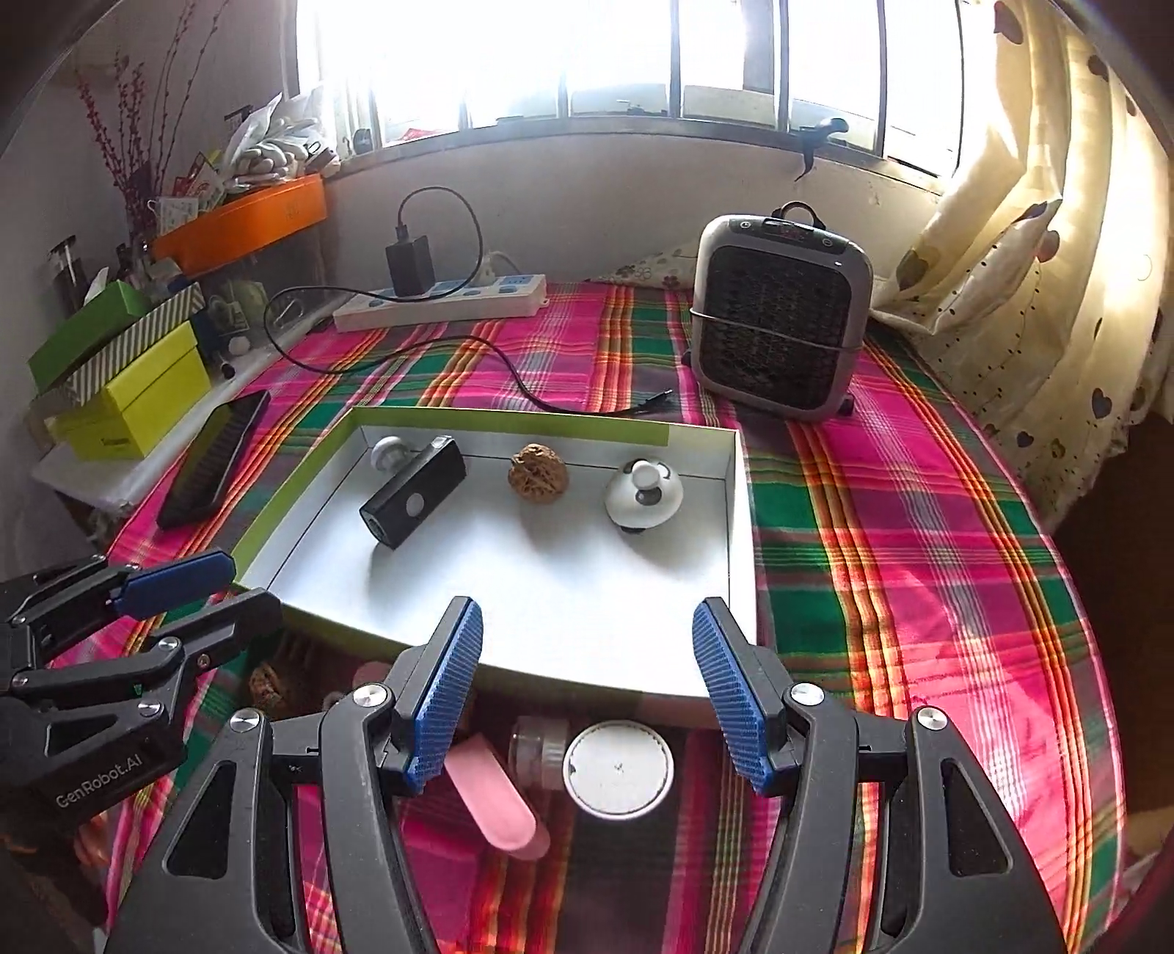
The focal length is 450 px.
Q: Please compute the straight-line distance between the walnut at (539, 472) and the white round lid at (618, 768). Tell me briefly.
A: approx 5.8 inches
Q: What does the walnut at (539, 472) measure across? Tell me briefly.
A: Something like 1.2 inches.
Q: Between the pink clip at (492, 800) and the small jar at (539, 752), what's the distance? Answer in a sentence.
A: That's roughly 0.9 inches.
